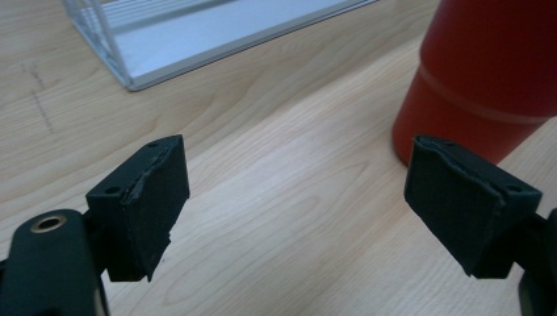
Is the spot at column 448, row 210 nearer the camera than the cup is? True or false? True
